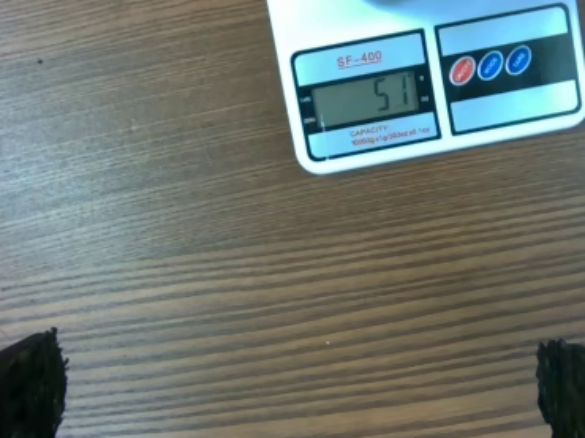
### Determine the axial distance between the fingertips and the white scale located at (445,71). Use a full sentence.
Ignoring sideways offset, the white scale located at (445,71) is ahead of the fingertips along the gripper's axis by 18.5 cm.

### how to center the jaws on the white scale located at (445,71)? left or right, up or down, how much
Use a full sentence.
For the TCP to aim directly at the white scale located at (445,71), the required in-plane correction is 6.5 cm right and 1.0 cm up.

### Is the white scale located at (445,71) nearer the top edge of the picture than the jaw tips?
Yes.

